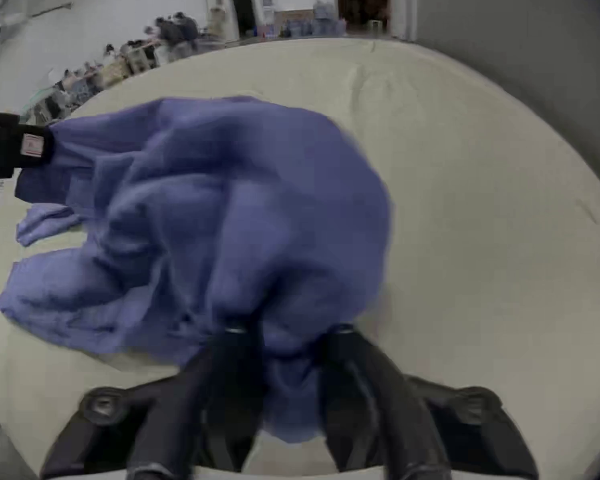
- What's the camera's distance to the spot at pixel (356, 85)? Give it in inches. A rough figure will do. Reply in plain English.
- The distance between the lens and the spot at pixel (356, 85) is 13 inches.
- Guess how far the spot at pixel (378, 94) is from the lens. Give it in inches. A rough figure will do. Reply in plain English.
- Measured from the camera, the spot at pixel (378, 94) is 12 inches away.
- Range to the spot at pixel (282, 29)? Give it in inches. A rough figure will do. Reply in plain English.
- The spot at pixel (282, 29) is at a depth of 158 inches.
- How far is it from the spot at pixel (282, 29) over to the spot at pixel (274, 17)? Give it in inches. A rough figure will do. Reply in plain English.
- From the spot at pixel (282, 29) to the spot at pixel (274, 17) it is 18 inches.
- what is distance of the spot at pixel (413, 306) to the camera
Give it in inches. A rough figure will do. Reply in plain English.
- The z-distance from the camera to the spot at pixel (413, 306) is 5 inches.
